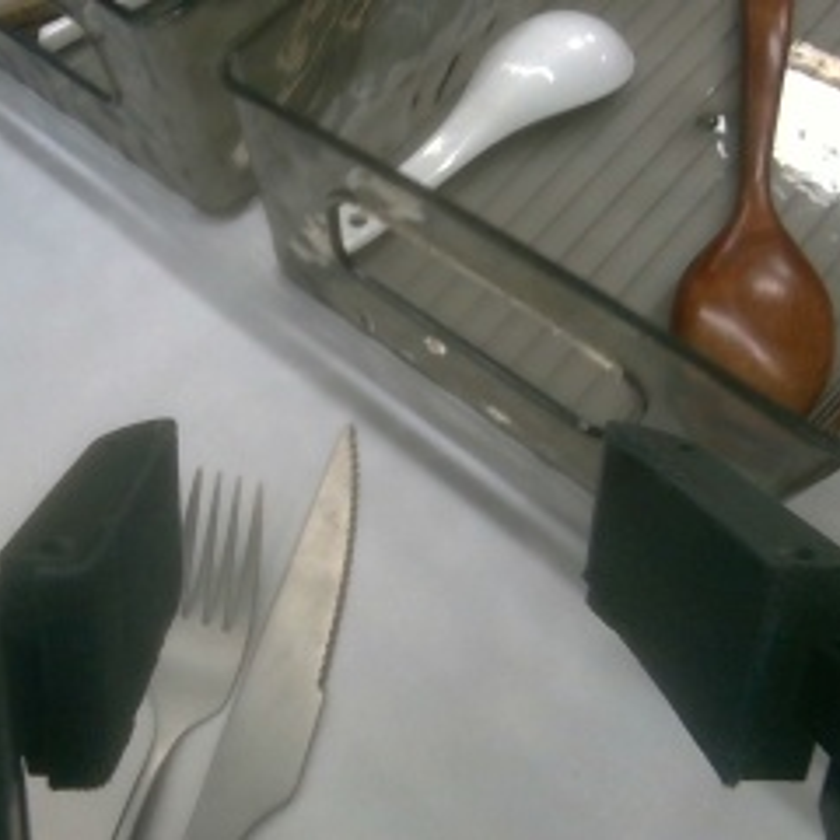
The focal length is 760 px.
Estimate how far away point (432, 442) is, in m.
0.212
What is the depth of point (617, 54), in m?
0.246
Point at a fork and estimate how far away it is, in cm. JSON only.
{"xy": [201, 656], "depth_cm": 19.4}
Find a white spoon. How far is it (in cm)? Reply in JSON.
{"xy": [558, 61], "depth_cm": 24.0}
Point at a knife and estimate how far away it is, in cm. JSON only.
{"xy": [260, 761], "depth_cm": 18.2}
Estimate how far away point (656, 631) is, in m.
0.082
